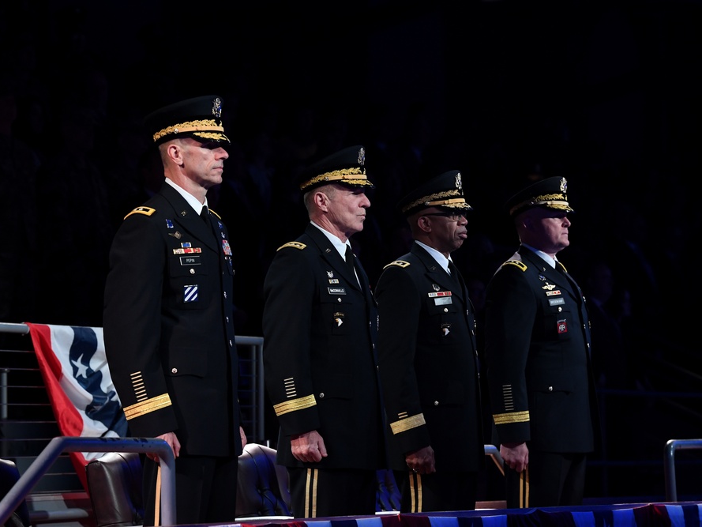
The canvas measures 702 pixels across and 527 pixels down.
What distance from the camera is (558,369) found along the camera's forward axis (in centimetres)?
1078

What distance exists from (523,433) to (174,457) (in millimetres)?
3159

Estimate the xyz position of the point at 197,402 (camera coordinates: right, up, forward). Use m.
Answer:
(-0.47, -0.43, 7.78)

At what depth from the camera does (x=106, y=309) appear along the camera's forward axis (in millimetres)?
7776

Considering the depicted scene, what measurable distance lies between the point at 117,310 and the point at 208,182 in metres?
0.86

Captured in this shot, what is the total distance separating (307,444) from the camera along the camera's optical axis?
8.78m

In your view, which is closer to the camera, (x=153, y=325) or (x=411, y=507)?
(x=153, y=325)

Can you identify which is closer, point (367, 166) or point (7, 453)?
point (7, 453)

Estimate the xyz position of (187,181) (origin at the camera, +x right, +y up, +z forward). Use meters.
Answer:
(-0.54, 0.27, 8.29)

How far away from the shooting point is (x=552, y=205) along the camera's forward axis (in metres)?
11.2

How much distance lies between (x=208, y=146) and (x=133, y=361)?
1.04m

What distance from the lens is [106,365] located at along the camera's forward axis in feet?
38.6

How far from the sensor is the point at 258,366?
1370cm

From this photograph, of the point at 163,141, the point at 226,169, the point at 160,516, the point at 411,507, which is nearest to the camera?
the point at 160,516

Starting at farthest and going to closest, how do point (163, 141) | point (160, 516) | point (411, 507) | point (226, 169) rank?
point (226, 169), point (411, 507), point (163, 141), point (160, 516)

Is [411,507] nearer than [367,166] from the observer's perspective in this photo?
Yes

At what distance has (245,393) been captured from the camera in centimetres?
1491

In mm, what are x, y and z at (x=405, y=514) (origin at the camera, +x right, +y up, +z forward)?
(149, -686, 6894)

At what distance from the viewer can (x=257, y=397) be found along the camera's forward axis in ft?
45.5

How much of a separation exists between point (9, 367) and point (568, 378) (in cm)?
292

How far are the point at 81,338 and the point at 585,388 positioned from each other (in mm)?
2354

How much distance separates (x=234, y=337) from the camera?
8204mm

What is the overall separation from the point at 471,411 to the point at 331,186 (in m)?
1.15
